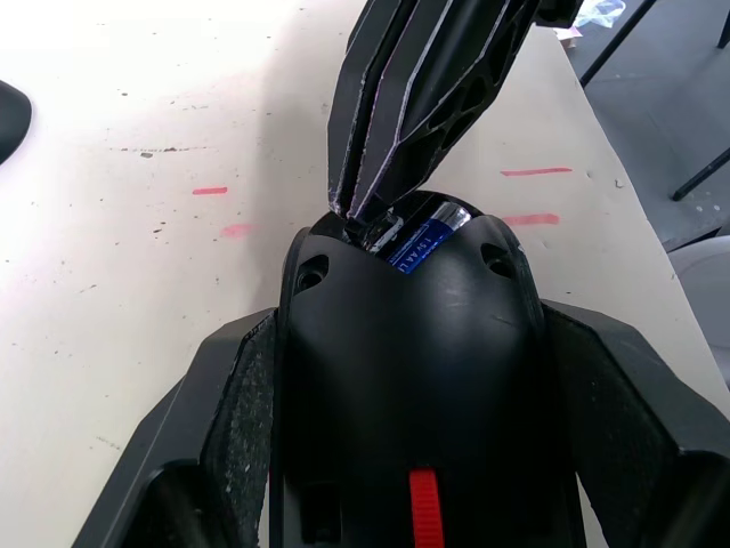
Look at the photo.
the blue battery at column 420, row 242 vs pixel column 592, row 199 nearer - the blue battery at column 420, row 242
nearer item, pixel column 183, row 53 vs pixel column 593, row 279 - pixel column 593, row 279
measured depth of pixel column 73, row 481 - 99 mm
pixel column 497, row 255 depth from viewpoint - 97 mm
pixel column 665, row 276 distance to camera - 122 mm
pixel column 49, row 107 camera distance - 169 mm
